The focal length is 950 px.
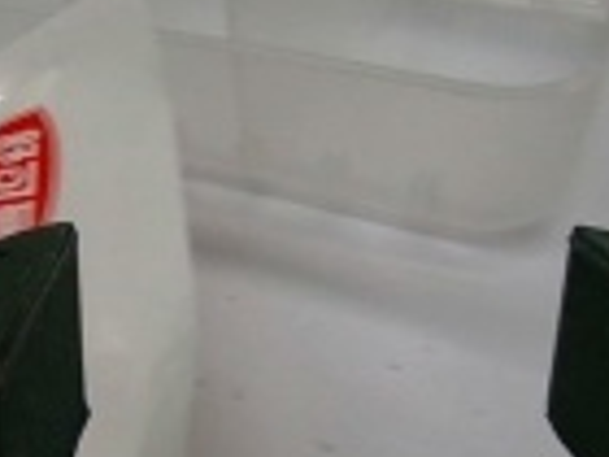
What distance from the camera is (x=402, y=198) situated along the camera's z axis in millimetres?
247

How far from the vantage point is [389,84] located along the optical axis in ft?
0.727

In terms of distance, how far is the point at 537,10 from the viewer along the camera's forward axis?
1.093ft

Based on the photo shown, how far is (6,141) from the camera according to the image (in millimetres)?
199

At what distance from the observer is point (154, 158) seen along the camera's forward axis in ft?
0.605

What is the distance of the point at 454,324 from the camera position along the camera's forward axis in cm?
23.1

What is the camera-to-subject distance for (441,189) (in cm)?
23.8

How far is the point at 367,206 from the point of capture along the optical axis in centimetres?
25.4

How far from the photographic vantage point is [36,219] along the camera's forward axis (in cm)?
18.1

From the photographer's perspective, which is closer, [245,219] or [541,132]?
[541,132]

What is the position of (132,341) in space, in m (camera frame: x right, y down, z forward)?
(-0.030, 0.019, 0.161)

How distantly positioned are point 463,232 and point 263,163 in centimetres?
5.7

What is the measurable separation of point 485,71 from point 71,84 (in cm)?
15.0

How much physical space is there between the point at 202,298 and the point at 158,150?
66 mm

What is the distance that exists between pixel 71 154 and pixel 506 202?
10.7cm

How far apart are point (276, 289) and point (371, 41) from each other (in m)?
0.117

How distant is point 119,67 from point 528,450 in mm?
120

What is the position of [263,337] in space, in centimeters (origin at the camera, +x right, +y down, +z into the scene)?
(-1.1, 2.7, 23.2)

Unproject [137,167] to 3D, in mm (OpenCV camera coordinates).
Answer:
(-33, -12, 184)
